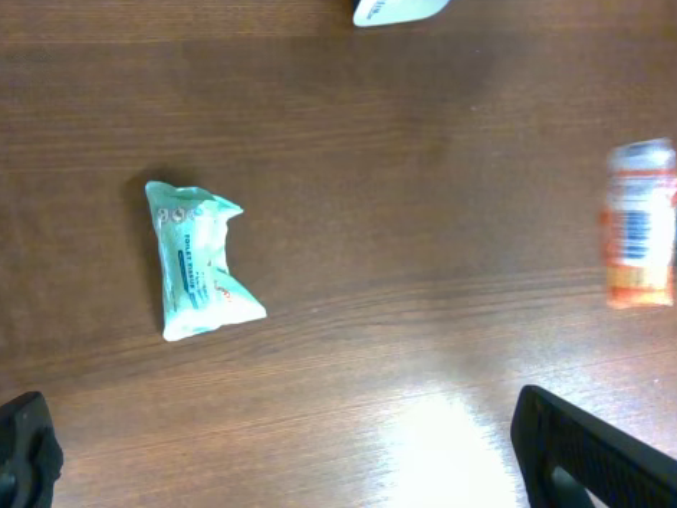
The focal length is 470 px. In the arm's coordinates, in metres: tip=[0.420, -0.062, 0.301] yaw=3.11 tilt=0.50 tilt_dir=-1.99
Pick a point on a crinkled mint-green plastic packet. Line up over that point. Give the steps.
Crinkled mint-green plastic packet: pixel (209, 301)
Going straight down, the gripper lands at: (214, 295)
Gap right in the picture: about -0.004 m
Gap up in the picture: about -0.004 m
Picture right, in the arm's axes = (cos(yaw), sin(yaw)) = (cos(3.11), sin(3.11)) = (-1.000, 0.032)
Picture up, in the arm's axes = (-sin(yaw), cos(yaw)) = (-0.032, -1.000)
Move = gap right * picture right + gap up * picture up = -0.004 * (-1.000, 0.032) + (-0.004) * (-0.032, -1.000) = (0.004, 0.004) m
Goal = tip + move = (0.420, -0.062) + (0.004, 0.004) = (0.424, -0.058) m
Length of the move = sqrt(0.004^2 + 0.004^2) = 0.006 m
Lined up before the move (within 0.02 m)? 0.006 < 0.02, so yes
